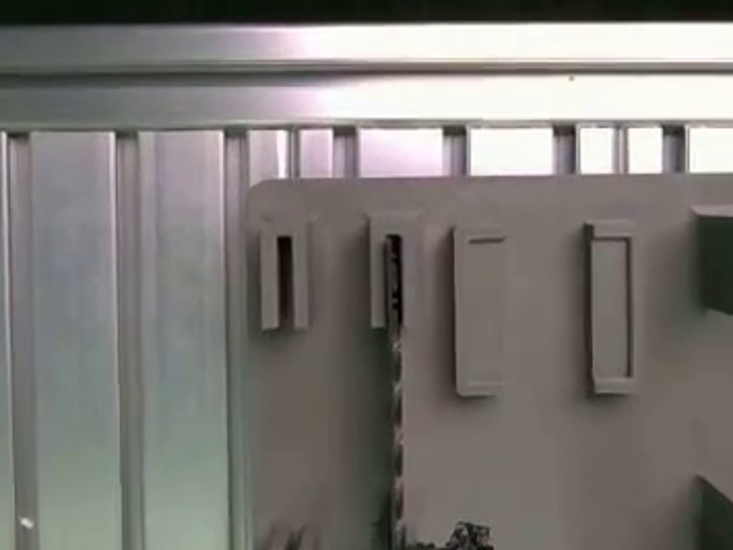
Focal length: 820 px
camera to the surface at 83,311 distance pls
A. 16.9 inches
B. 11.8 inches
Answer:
B
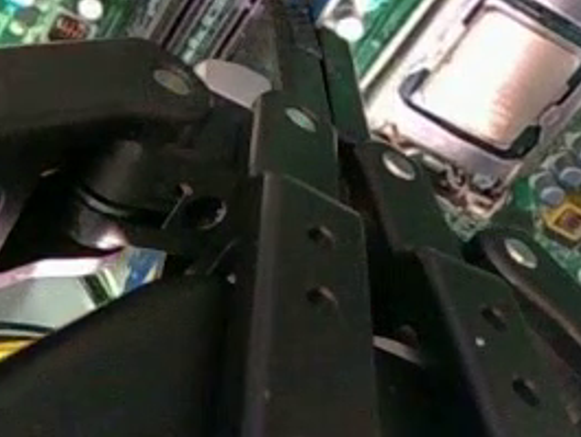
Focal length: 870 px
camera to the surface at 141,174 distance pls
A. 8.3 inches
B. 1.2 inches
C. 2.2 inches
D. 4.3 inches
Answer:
D
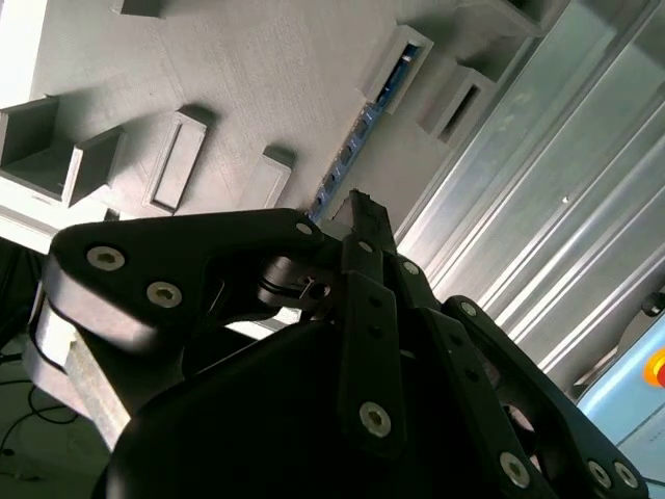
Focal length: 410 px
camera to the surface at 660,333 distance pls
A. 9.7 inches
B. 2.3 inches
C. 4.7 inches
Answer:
A
